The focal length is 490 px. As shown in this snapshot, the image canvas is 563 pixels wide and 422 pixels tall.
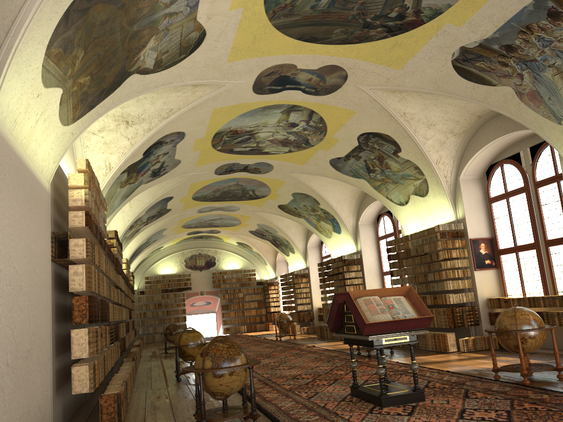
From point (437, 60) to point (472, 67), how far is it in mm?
768

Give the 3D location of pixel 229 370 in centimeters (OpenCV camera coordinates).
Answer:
(-78, 225, 736)

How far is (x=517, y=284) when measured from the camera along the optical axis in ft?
47.4

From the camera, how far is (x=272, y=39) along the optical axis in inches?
408

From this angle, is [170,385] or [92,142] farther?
[170,385]

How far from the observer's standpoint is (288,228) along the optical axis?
2959 centimetres

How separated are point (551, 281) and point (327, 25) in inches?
358

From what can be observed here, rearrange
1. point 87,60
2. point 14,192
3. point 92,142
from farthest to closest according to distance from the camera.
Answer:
1. point 92,142
2. point 87,60
3. point 14,192

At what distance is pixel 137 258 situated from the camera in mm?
34843

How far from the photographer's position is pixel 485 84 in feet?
37.2

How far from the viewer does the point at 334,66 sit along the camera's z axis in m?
12.0

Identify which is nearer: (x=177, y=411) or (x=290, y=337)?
(x=177, y=411)

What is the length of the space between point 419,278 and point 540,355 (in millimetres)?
4572

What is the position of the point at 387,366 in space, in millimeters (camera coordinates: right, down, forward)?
(2739, 3782, 12617)

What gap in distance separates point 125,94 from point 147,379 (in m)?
9.03

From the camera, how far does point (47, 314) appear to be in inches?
298

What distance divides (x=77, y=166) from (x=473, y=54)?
336 inches

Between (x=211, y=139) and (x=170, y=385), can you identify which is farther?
(x=211, y=139)

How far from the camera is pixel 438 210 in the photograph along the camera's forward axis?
1630cm

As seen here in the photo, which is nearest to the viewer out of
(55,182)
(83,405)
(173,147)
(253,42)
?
(55,182)

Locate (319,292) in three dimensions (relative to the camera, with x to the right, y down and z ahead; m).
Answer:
(2.32, 4.42, 29.99)

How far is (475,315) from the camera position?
14590 mm

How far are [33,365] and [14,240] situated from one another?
1834 mm
